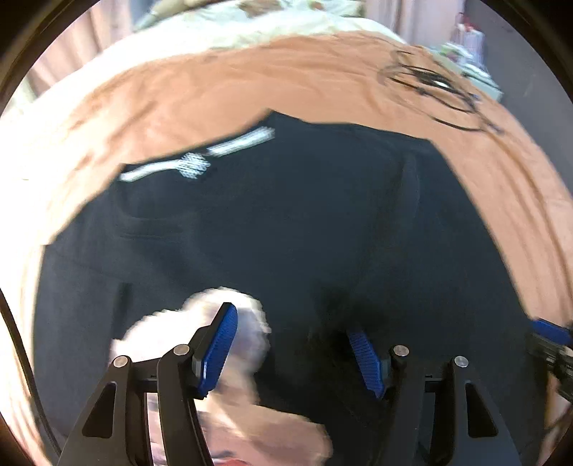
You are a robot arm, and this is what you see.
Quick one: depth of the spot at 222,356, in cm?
around 8.2 cm
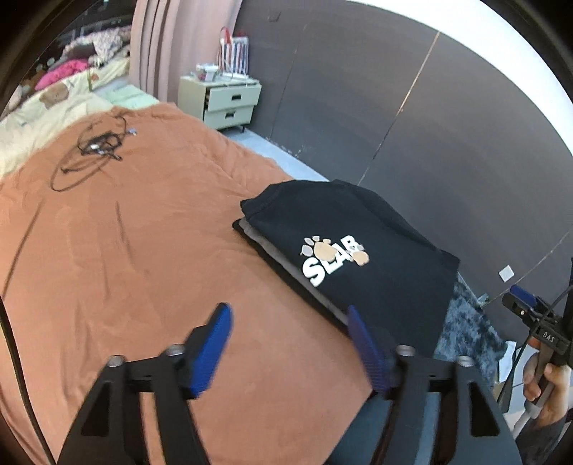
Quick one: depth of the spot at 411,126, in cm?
around 80.3 cm
